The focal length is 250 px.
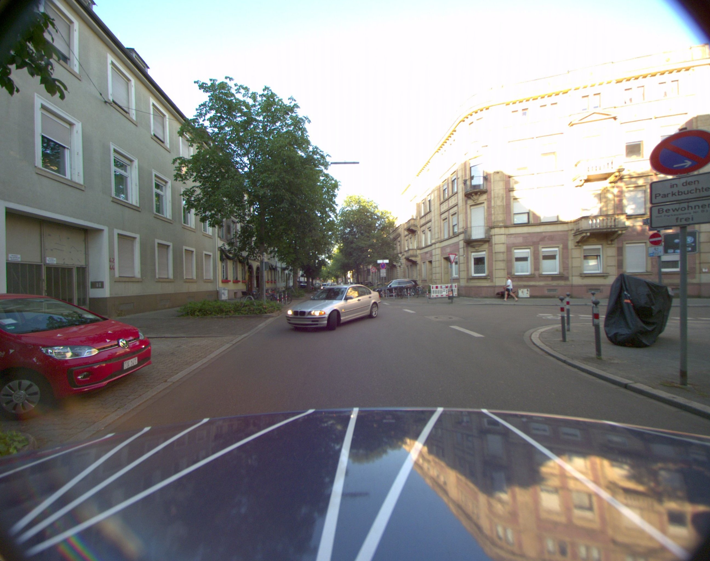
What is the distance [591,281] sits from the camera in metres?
16.2

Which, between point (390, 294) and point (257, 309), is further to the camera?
point (390, 294)

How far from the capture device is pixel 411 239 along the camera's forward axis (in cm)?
3317

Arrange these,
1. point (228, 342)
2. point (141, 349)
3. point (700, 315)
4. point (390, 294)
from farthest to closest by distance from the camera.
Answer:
point (390, 294)
point (700, 315)
point (228, 342)
point (141, 349)

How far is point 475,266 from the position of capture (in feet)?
62.1

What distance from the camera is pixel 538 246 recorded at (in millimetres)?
17133

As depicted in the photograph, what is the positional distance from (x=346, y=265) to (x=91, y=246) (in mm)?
44732

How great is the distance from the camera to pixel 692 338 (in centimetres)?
624

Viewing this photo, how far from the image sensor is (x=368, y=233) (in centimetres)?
3458

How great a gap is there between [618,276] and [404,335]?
17665 mm

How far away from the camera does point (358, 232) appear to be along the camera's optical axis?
124 feet

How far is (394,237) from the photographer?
131 feet

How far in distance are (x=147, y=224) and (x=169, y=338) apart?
8382 millimetres

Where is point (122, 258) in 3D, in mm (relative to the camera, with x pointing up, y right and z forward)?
(1121, -10668, 11342)

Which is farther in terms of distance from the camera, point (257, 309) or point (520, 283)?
point (520, 283)

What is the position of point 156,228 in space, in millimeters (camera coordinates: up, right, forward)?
(2915, -10728, 13367)

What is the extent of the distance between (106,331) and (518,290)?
20.4 meters

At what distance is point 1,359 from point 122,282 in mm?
10360

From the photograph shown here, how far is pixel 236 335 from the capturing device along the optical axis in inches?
328

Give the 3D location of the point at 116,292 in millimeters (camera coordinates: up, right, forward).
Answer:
(-382, -10402, 10798)

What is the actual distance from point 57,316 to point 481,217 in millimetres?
20854

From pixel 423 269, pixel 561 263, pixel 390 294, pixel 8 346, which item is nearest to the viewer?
pixel 8 346
